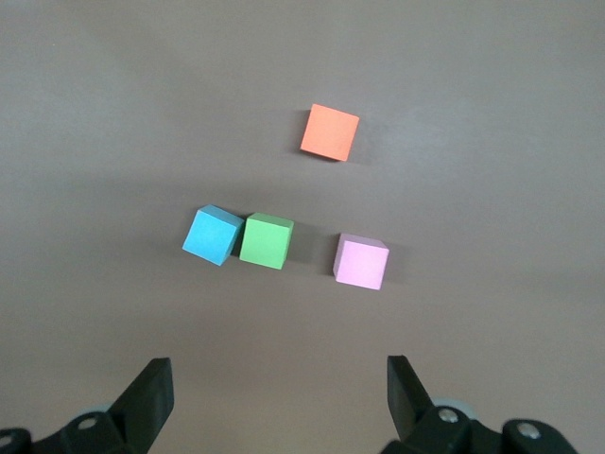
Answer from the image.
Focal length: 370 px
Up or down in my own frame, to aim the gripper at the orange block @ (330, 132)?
Up.
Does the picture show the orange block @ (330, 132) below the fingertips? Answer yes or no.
No.
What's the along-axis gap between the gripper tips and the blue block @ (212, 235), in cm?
34.1 centimetres.
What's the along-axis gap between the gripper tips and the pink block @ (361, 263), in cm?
33.8 centimetres.
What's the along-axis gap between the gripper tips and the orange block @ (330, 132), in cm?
32.9 centimetres.
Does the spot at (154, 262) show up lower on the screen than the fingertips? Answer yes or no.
No.
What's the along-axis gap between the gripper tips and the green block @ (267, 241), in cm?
33.8 centimetres.
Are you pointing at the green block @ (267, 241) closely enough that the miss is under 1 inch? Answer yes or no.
No.
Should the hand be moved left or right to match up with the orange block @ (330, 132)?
Right.
